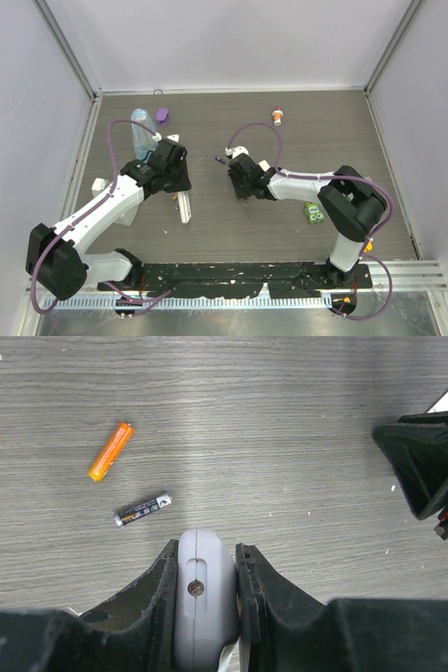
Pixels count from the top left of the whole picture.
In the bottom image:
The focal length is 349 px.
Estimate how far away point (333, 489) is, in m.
0.287
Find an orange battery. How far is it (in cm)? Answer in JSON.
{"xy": [111, 451], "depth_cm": 22.8}
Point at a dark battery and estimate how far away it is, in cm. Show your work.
Pixel: (143, 508)
Edges: (115, 522), (169, 496)
Span in pixels = sqrt((169 - 115)^2 + (522 - 496)^2) = 60 px
True span: about 4.2 cm
Distance = focal length * true span / span in pixels = 349 * 4.2 / 60 = 24.4 cm
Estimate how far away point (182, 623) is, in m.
0.100
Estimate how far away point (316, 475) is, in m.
0.280
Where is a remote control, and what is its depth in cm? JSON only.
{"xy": [204, 611], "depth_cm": 10.2}
